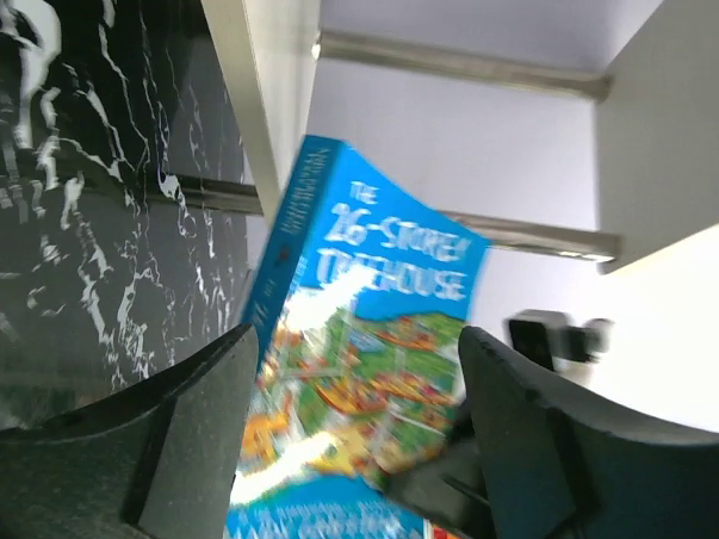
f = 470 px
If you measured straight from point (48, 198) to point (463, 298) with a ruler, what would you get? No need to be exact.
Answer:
The distance of point (48, 198) from point (463, 298) is about 195mm.
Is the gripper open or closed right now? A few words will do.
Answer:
Open, fingers apart
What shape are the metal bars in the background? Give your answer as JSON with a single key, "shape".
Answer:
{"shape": "long cylinder"}
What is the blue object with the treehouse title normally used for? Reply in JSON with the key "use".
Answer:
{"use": "reading"}
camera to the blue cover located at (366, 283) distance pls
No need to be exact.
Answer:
The z-distance from the camera to the blue cover located at (366, 283) is 222mm.
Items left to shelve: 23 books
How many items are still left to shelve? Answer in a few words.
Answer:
23 books
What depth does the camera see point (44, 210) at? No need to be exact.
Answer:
Point (44, 210) sits 170mm from the camera.
